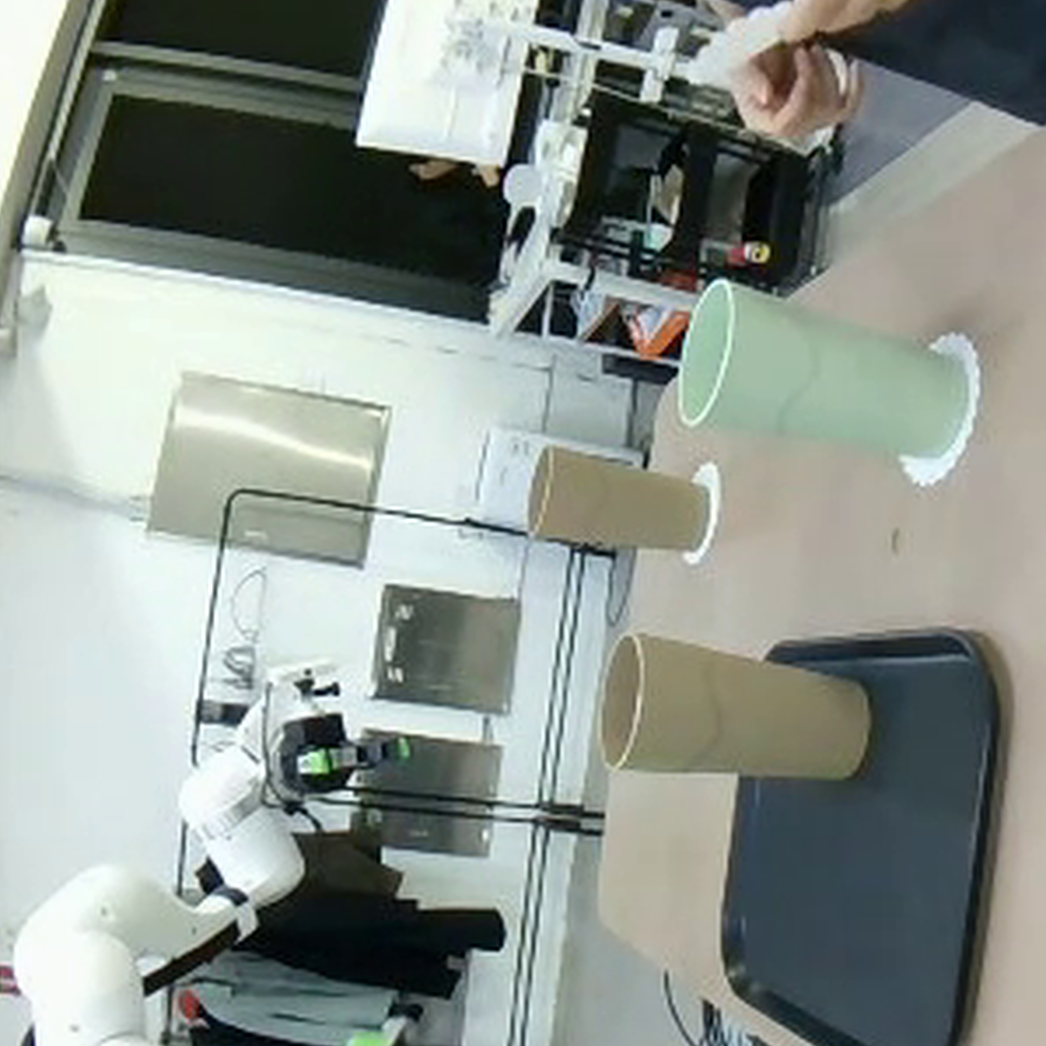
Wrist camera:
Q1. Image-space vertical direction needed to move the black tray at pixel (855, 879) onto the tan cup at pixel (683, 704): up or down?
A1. Up.

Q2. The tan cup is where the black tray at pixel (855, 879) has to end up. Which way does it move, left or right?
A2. Left.

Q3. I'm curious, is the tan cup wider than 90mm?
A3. No.

